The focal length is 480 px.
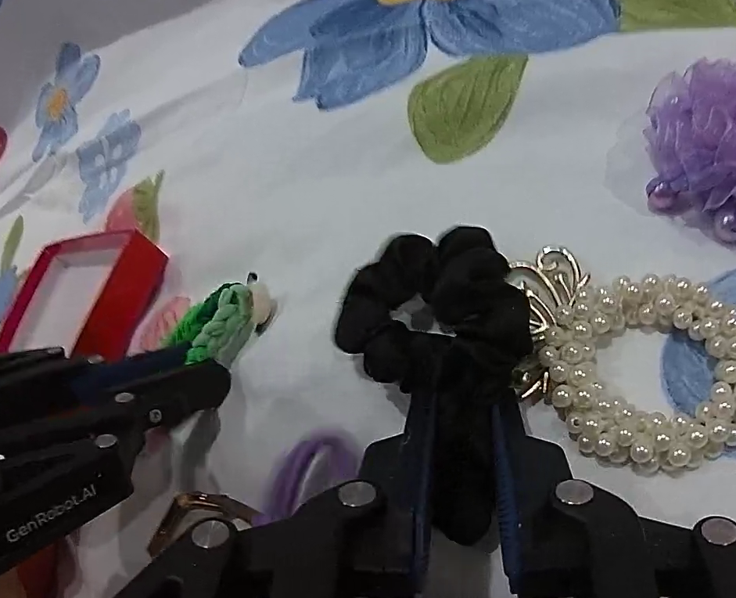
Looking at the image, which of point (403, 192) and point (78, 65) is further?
point (78, 65)

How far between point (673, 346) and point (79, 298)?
1.154ft

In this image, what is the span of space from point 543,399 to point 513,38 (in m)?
0.183

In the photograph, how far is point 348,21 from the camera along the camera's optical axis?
28.0 centimetres

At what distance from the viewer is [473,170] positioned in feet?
0.584

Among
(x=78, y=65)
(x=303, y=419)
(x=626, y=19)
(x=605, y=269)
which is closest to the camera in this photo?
(x=605, y=269)

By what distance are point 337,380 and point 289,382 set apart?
0.068ft

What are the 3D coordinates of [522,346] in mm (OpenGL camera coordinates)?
(40, -13, -122)

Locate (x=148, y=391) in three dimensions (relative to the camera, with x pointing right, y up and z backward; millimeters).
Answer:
(-79, -33, -157)

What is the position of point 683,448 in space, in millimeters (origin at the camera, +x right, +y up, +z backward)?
(76, -39, -95)

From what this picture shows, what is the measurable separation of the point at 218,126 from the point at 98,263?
0.420 ft

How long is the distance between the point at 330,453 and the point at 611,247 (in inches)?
4.37

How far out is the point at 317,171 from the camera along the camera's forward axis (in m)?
0.219

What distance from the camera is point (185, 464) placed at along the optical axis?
0.178m

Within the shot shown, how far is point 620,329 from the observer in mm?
122

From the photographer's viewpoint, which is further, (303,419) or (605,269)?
(303,419)

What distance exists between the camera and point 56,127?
432mm

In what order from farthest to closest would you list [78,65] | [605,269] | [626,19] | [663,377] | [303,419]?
[78,65], [626,19], [303,419], [605,269], [663,377]

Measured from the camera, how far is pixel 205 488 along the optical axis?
0.167 m

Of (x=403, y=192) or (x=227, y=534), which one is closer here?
(x=227, y=534)

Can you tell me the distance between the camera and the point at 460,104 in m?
0.194

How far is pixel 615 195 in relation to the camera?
148 millimetres
